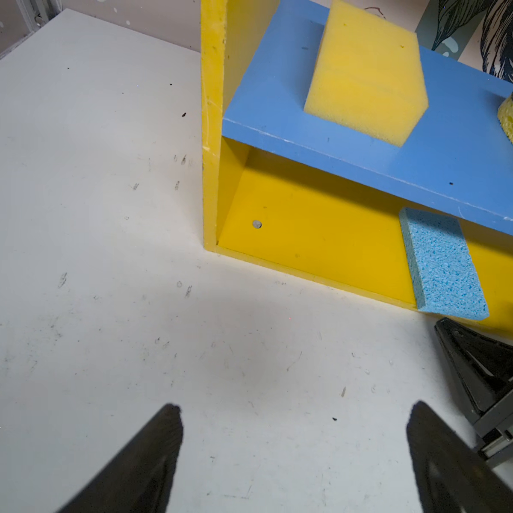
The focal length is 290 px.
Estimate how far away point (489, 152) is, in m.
0.223
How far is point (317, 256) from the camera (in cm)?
29.7
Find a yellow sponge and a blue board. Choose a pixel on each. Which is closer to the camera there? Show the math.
Yellow sponge: pixel (367, 91), depth ≈ 17.3 cm
Blue board: pixel (458, 169), depth ≈ 20.1 cm
Compare the depths: 17.3 < 20.1
Closer to the camera: yellow sponge
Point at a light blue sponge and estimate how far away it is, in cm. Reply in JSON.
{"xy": [441, 266], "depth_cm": 31.4}
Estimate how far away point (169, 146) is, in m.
0.337
